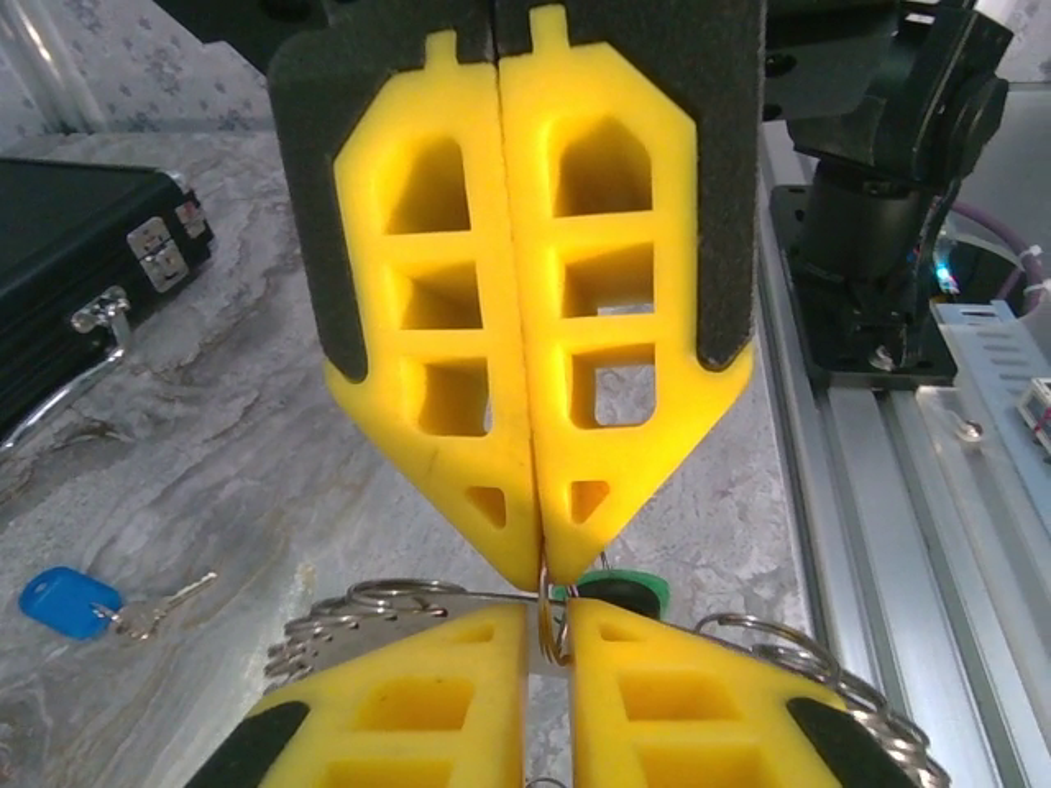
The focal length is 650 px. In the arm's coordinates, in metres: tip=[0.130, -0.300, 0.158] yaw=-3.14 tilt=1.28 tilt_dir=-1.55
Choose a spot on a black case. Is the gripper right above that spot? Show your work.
Black case: pixel (89, 230)
Spot straight below the gripper: (542, 637)
Gap right in the picture ~ -0.259 m
Gap up in the picture ~ 0.278 m
Picture right, in the arm's axes = (cos(yaw), sin(yaw)) = (cos(-3.14), sin(-3.14)) = (-1.000, -0.002)
Picture up, in the arm's axes = (-sin(yaw), cos(yaw)) = (0.002, -1.000)
Move = gap right * picture right + gap up * picture up = -0.259 * (-1.000, -0.002) + 0.278 * (0.002, -1.000) = (0.260, -0.277) m
Goal = tip + move = (0.130, -0.300) + (0.260, -0.277) = (0.390, -0.577) m
Distance to move = sqrt(0.260**2 + (-0.277)**2) = 0.380 m
Lined up (within 0.02 m)? 0.380 >= 0.02, so no
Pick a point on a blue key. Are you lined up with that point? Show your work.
Blue key: pixel (59, 598)
Spot straight below the gripper: (542, 637)
Gap right in the picture ~ -0.209 m
Gap up in the picture ~ 0.090 m
Picture right, in the arm's axes = (cos(yaw), sin(yaw)) = (cos(-3.14), sin(-3.14)) = (-1.000, -0.002)
Picture up, in the arm's axes = (-sin(yaw), cos(yaw)) = (0.002, -1.000)
Move = gap right * picture right + gap up * picture up = -0.209 * (-1.000, -0.002) + 0.090 * (0.002, -1.000) = (0.209, -0.090) m
Goal = tip + move = (0.130, -0.300) + (0.209, -0.090) = (0.339, -0.390) m
Distance to move = sqrt(0.209**2 + (-0.090)**2) = 0.228 m
Lined up (within 0.02 m)? 0.228 >= 0.02, so no
